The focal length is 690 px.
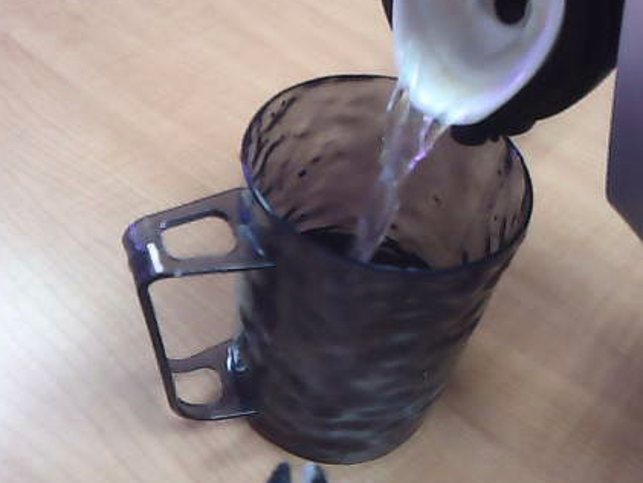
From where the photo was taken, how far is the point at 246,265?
0.545 ft

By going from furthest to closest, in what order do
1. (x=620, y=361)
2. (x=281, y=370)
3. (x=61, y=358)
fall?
1. (x=620, y=361)
2. (x=61, y=358)
3. (x=281, y=370)

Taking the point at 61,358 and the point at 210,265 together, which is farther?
the point at 61,358

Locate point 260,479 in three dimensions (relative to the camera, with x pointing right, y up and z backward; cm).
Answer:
(-1.8, -7.2, -21.5)

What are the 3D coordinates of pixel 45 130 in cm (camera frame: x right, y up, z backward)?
(-11.8, 4.8, -30.4)

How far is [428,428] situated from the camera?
0.767ft

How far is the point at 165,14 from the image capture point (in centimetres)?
38.0

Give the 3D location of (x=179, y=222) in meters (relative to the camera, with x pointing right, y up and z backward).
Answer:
(-0.035, 0.005, -0.173)

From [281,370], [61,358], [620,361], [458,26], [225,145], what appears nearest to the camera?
[458,26]

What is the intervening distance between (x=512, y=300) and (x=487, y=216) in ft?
0.294

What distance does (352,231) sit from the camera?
9.51 inches

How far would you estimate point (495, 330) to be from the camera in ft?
0.871

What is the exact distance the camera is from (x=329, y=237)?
24.0cm

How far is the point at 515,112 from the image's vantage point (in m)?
0.153

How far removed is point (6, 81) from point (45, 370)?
15.6cm

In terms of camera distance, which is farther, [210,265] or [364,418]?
[364,418]

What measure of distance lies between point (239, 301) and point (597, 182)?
217mm

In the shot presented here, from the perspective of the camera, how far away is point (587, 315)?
0.277m

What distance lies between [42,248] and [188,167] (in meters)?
0.069

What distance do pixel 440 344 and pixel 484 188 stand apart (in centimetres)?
4.8

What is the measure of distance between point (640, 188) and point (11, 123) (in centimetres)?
26.4

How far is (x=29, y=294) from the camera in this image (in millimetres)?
248

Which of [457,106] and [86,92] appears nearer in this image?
[457,106]
